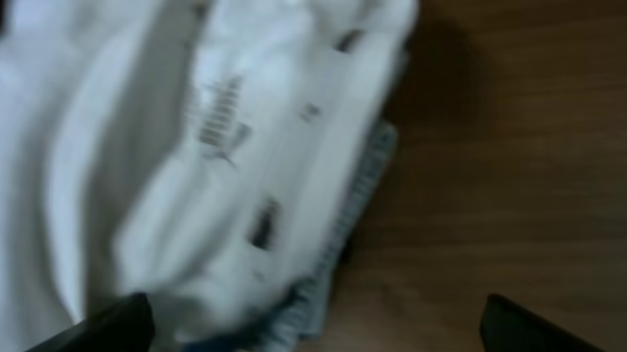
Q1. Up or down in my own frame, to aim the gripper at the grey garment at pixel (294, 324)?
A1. down

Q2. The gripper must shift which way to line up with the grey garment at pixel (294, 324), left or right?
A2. left

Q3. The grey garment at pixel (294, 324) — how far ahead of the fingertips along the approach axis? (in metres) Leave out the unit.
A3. 0.05

